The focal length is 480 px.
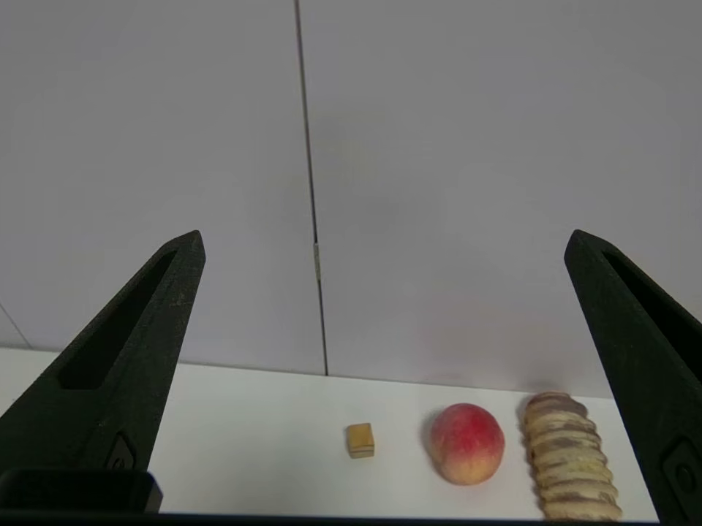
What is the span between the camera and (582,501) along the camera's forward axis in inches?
16.90

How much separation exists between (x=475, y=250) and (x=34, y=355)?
58.7cm

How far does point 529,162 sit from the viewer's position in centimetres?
37.6

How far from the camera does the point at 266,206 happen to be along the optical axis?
42.8 cm

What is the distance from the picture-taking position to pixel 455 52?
0.33m

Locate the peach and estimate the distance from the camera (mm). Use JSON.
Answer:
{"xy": [467, 444], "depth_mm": 452}

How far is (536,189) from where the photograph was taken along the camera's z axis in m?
0.39

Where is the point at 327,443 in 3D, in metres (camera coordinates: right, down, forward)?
(-0.026, 0.200, 0.522)

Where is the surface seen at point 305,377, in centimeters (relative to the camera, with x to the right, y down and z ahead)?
(-5.7, 14.3, 58.9)

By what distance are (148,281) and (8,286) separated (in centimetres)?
58.3

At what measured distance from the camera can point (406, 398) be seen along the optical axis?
56.2 centimetres

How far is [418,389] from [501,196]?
27.4cm

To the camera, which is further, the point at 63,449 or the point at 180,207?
the point at 180,207

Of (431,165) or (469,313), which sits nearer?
(431,165)

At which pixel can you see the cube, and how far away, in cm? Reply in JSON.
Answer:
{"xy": [360, 440], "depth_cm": 49.8}

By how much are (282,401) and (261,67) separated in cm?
37.9

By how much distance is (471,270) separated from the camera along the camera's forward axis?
45.3 centimetres

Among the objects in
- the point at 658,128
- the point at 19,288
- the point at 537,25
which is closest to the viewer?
the point at 537,25

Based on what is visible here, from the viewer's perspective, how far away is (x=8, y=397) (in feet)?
1.89
